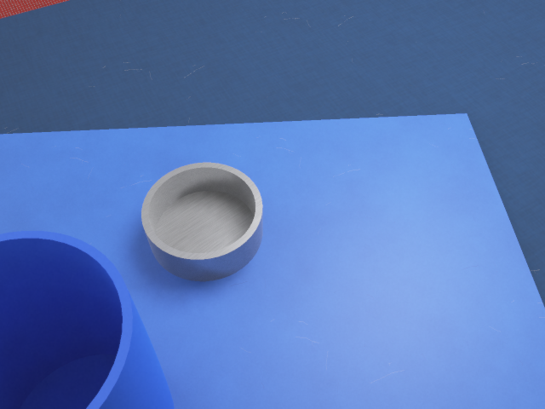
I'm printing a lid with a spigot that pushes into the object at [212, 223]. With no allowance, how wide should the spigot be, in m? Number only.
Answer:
0.07
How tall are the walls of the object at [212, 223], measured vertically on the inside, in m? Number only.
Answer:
0.03
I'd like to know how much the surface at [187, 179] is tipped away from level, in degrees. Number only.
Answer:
90
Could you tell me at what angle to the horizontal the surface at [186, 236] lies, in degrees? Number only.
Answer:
0
